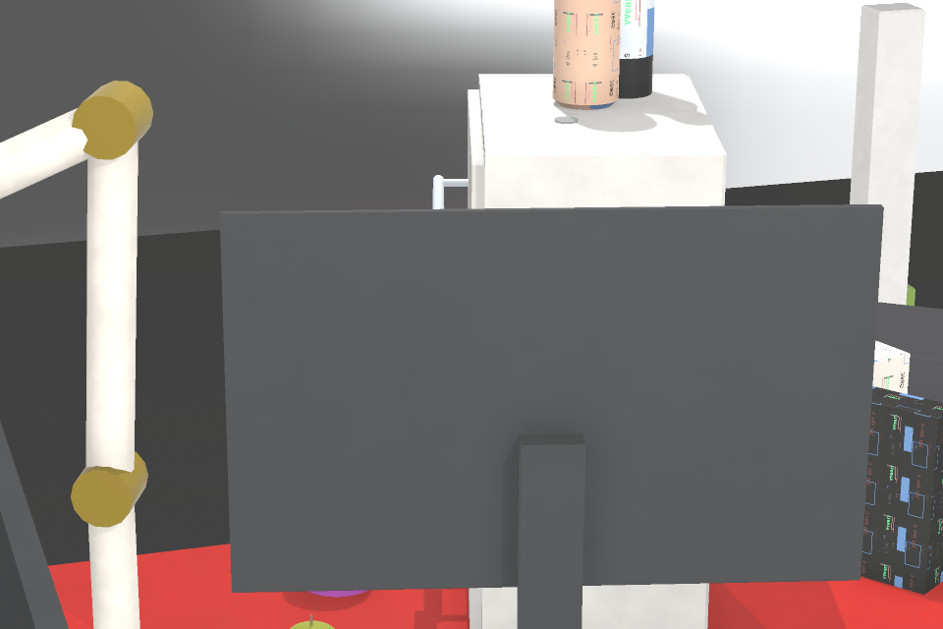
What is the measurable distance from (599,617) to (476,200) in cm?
42.5

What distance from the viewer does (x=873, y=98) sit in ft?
15.058

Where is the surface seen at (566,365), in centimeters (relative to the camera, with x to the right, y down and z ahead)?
(8.1, 4.3, 195.2)

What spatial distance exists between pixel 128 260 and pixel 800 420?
0.599m

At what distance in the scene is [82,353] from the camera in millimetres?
5816

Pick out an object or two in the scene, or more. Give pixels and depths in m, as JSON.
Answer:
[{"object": "box", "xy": [904, 492], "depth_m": 2.301}]

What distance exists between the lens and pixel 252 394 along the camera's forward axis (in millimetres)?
1945

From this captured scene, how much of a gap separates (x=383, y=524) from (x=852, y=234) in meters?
0.474

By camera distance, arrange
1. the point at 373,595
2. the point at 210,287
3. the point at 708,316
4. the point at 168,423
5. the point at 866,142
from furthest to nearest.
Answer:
the point at 210,287 → the point at 168,423 → the point at 866,142 → the point at 373,595 → the point at 708,316

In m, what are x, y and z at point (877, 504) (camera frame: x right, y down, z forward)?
(0.413, 0.193, 2.323)

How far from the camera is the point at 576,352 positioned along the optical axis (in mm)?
1949

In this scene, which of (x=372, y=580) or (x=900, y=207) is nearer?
(x=372, y=580)

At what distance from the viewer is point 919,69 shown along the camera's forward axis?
181.06 inches

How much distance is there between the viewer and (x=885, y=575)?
233.9 cm

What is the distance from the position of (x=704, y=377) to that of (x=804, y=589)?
1.483 ft

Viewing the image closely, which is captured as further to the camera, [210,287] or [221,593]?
[210,287]

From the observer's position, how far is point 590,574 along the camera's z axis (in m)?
2.015

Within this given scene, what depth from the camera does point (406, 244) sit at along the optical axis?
1.910m
